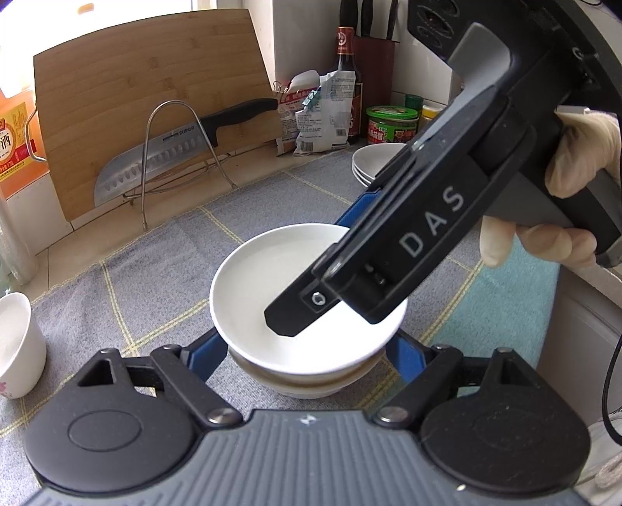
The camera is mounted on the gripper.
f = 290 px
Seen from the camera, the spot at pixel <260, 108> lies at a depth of 384 mm.
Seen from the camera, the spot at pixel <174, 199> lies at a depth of 391 mm.
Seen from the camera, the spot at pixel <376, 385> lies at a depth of 188 mm.
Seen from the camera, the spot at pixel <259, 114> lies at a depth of 400 mm.
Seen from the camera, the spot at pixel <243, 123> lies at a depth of 388 mm.
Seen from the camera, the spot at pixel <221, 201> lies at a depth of 381 mm.
